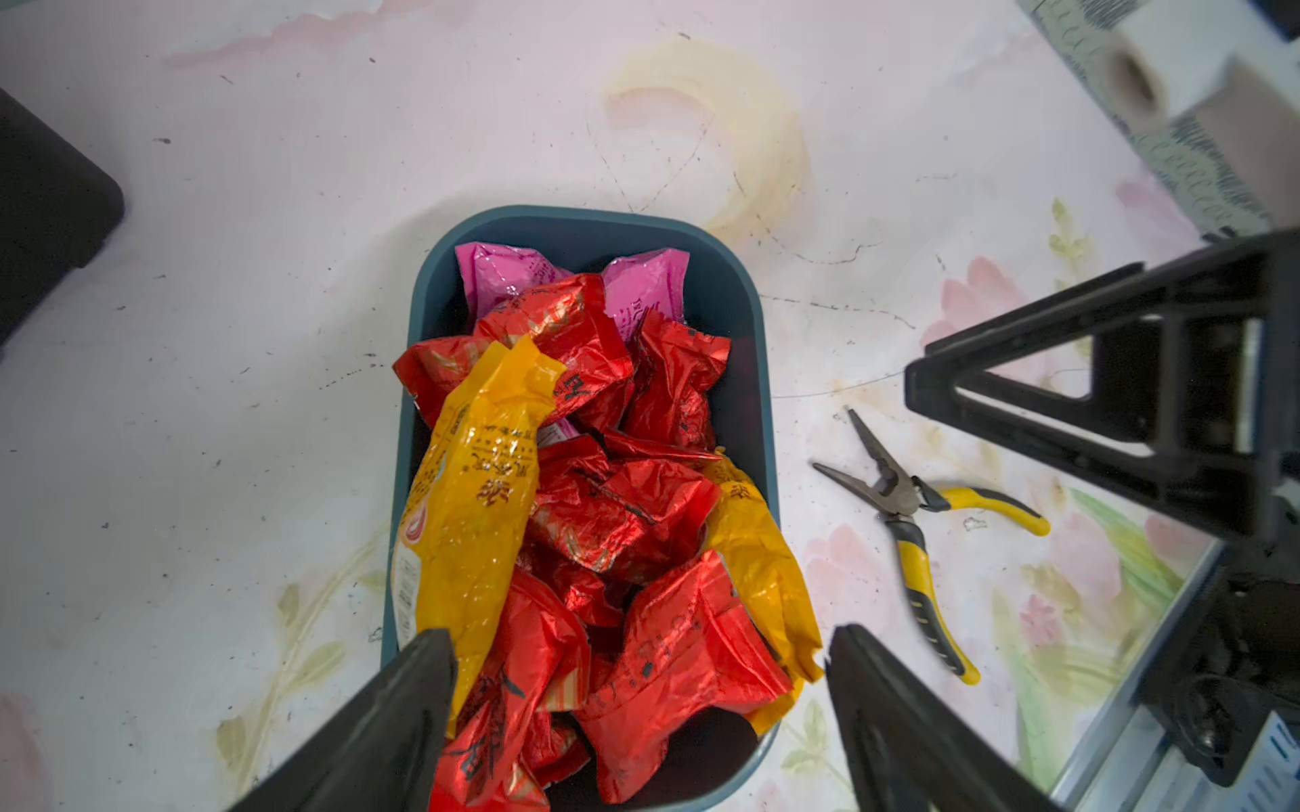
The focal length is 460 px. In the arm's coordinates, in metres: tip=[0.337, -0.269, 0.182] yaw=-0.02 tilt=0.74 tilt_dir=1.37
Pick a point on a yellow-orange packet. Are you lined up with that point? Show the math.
Yellow-orange packet: pixel (476, 478)
Where the gripper would land if lowered straight down: (607, 591)
Offset right in the image ≈ -0.045 m
Offset up in the image ≈ 0.037 m
Image right, in the arm's axes = (cos(yaw), sin(yaw)) = (cos(-0.02), sin(-0.02)) = (1.000, -0.020)
Image up, in the arm's axes = (-sin(yaw), cos(yaw)) = (0.020, 1.000)
Move = offset right × image right + offset up × image up = -0.045 × (1.000, -0.020) + 0.037 × (0.020, 1.000) = (-0.044, 0.038) m
Target = tip + move = (0.337, -0.269) + (-0.044, 0.038) = (0.293, -0.231) m
Distance to move = √((-0.044)² + 0.038²) = 0.058 m
Lined up (within 0.02 m)? 0.058 ≥ 0.02, so no
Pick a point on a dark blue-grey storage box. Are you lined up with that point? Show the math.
Dark blue-grey storage box: pixel (697, 768)
Where the gripper would land if lowered straight down: (607, 591)
Offset right in the image ≈ 0.042 m
Offset up in the image ≈ -0.072 m
Image right, in the arm's axes = (cos(yaw), sin(yaw)) = (cos(-0.02), sin(-0.02)) = (1.000, -0.020)
Image up, in the arm's axes = (-sin(yaw), cos(yaw)) = (0.020, 1.000)
Move = offset right × image right + offset up × image up = 0.042 × (1.000, -0.020) + (-0.072) × (0.020, 1.000) = (0.041, -0.073) m
Target = tip + move = (0.337, -0.269) + (0.041, -0.073) = (0.378, -0.342) m
Distance to move = √(0.041² + (-0.073)²) = 0.084 m
Lined up (within 0.02 m)? 0.084 ≥ 0.02, so no
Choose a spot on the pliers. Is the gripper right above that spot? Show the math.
Pliers: pixel (900, 492)
Where the gripper would land if lowered straight down: (607, 591)
Offset right in the image ≈ 0.188 m
Offset up in the image ≈ 0.041 m
Image right, in the arm's axes = (cos(yaw), sin(yaw)) = (cos(-0.02), sin(-0.02)) = (1.000, -0.020)
Image up, in the arm's axes = (-sin(yaw), cos(yaw)) = (0.020, 1.000)
Move = offset right × image right + offset up × image up = 0.188 × (1.000, -0.020) + 0.041 × (0.020, 1.000) = (0.189, 0.037) m
Target = tip + move = (0.337, -0.269) + (0.189, 0.037) = (0.526, -0.232) m
Distance to move = √(0.189² + 0.037²) = 0.193 m
Lined up (within 0.02 m)? 0.193 ≥ 0.02, so no
